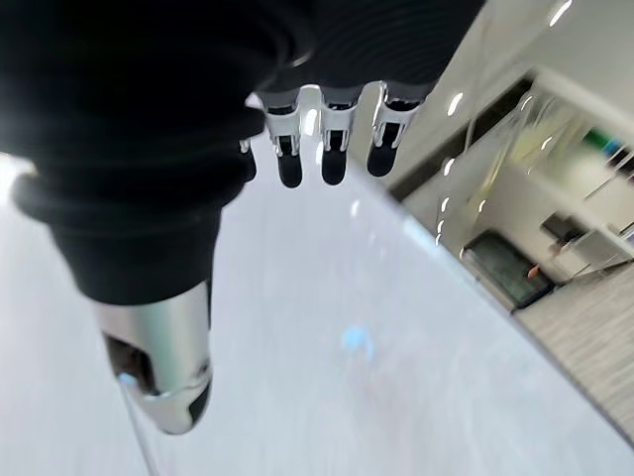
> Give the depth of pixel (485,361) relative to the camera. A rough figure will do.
44 centimeters
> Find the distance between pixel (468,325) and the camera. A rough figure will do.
47 centimeters
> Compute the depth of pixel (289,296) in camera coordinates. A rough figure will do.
49 centimeters
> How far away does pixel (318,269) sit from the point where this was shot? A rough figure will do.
52 centimeters
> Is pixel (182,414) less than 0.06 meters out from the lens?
No
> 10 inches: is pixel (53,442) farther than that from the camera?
Yes
